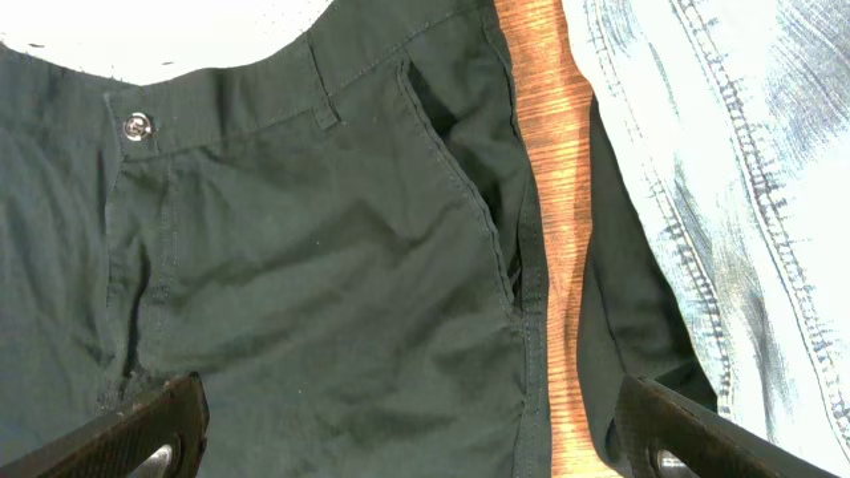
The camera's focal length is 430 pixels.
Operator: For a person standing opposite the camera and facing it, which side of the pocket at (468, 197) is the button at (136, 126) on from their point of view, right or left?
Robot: right
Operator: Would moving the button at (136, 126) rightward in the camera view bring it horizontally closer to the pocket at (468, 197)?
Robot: yes
